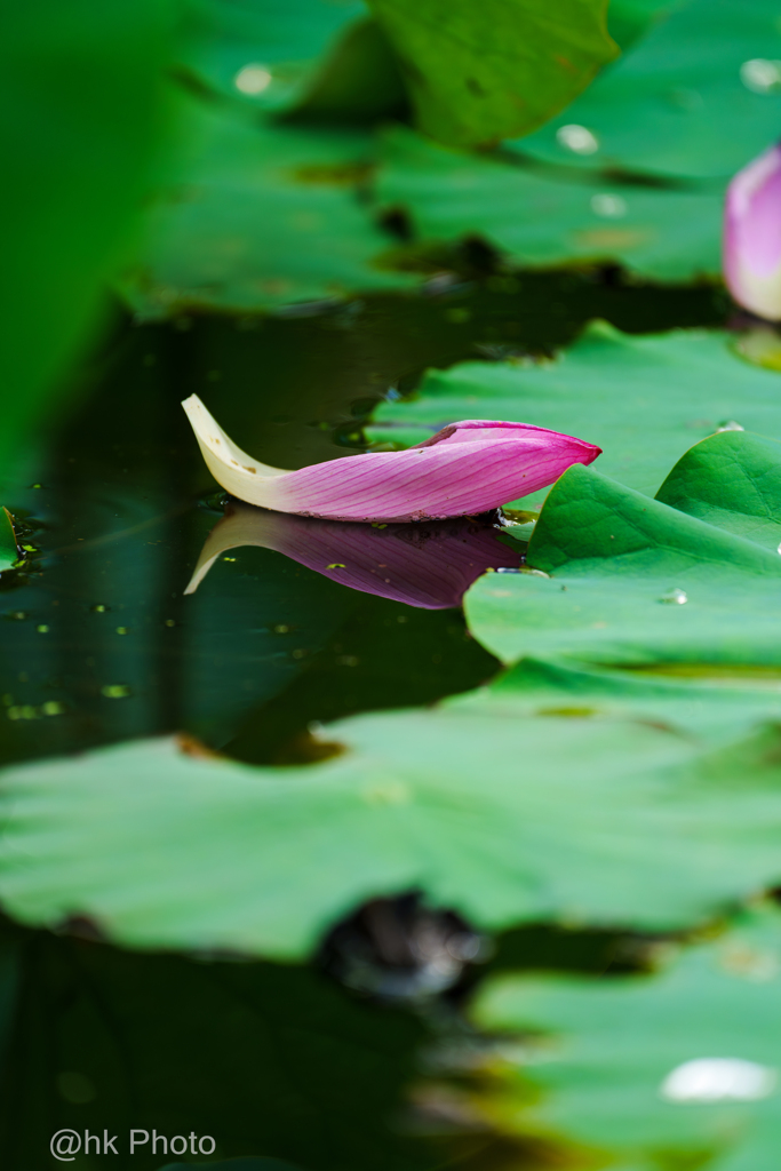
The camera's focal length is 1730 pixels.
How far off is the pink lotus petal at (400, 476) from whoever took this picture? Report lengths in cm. 44.7
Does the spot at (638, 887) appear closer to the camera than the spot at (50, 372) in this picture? Nope.
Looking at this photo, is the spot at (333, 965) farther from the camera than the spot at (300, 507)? Nope.
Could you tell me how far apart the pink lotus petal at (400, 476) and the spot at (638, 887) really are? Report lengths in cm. 16.8
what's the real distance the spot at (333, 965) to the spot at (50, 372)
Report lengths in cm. 14.6
